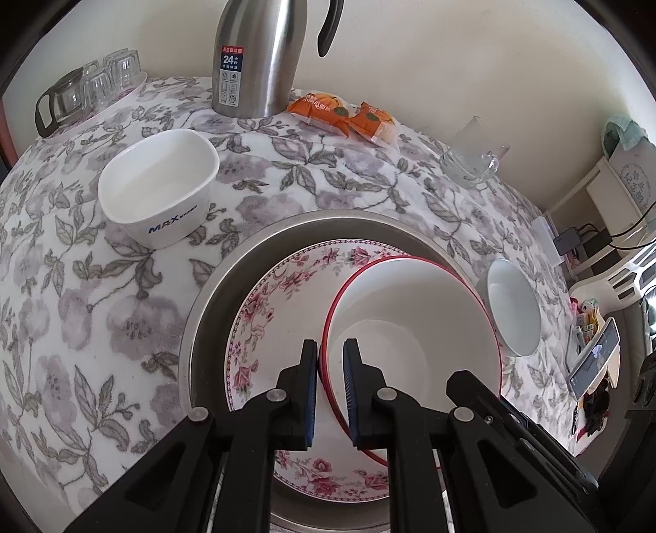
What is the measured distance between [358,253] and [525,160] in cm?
59.1

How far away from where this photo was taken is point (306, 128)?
316 millimetres

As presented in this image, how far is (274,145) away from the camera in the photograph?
10.67 inches

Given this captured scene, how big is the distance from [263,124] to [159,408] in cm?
35.6

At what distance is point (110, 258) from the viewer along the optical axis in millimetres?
173

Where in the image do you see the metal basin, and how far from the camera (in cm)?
(204, 294), 13.3 cm

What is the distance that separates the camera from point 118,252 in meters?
0.177

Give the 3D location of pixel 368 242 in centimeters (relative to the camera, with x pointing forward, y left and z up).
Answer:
(18.0, -3.0, 2.9)

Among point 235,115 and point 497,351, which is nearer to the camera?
point 497,351

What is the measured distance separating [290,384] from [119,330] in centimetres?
17.3

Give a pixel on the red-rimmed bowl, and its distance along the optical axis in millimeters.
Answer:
(414, 319), 165 millimeters

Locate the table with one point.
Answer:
(82, 328)

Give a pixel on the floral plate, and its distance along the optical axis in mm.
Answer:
(262,312), 152 mm

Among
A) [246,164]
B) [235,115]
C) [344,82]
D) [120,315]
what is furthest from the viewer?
[344,82]

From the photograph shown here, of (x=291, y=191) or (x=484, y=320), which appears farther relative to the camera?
(x=291, y=191)

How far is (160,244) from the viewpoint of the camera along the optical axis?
0.185 metres

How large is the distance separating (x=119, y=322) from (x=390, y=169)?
0.355 meters

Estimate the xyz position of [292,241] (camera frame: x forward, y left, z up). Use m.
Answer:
(0.164, 0.023, 0.027)

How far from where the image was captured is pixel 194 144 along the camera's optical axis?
186 mm

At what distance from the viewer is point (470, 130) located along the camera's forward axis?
29.6cm

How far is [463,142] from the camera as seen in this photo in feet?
1.039
